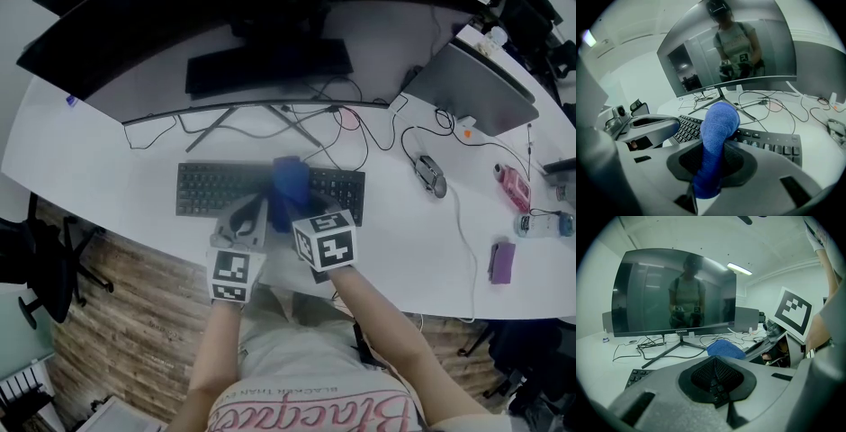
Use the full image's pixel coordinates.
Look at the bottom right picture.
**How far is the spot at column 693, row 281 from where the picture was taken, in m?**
0.227 m

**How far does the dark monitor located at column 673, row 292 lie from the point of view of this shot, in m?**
0.197 m

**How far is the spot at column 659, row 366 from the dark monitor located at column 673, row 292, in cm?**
26.6 cm

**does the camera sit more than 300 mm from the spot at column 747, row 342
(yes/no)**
yes

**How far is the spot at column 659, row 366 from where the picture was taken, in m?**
0.154 m

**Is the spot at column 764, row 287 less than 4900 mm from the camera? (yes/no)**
yes

